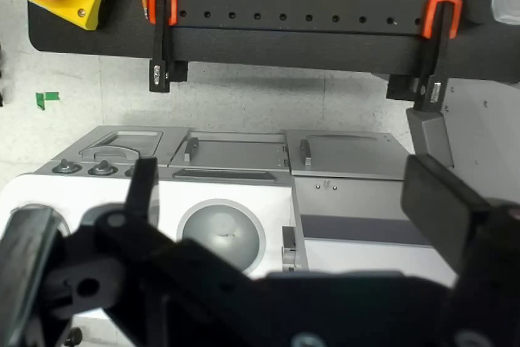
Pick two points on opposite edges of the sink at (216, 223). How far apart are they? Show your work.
True span ≈ 15.8 cm
Endpoints: (189, 209), (265, 250)
Apparent span = √((265 − 189)² + (250 − 209)²) = 86 px
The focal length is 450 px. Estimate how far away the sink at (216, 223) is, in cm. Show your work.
Distance from the camera = focal length × true span / apparent span = 450 × 15.8 / 86 = 82.7 cm
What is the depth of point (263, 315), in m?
0.08
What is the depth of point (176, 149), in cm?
102.4
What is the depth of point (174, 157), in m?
0.97
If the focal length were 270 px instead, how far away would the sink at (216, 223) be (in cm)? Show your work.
Distance from the camera = focal length × true span / apparent span = 270 × 15.8 / 86 = 49.6 cm
